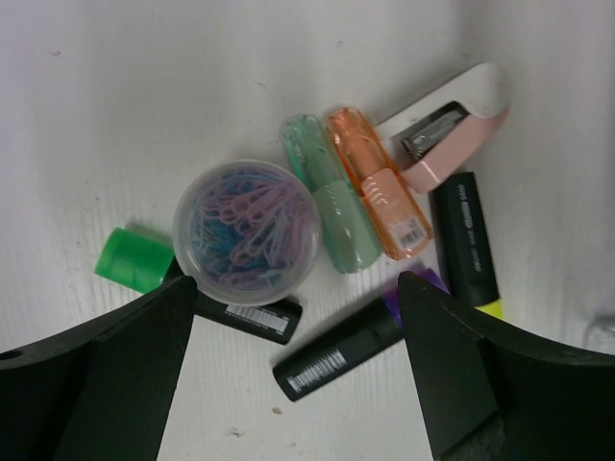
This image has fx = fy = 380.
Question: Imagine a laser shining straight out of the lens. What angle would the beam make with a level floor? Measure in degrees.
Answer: 81

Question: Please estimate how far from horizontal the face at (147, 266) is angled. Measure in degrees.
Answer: 17

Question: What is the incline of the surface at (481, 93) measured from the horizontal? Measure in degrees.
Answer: 1

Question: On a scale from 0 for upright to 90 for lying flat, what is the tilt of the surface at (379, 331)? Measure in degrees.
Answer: 83

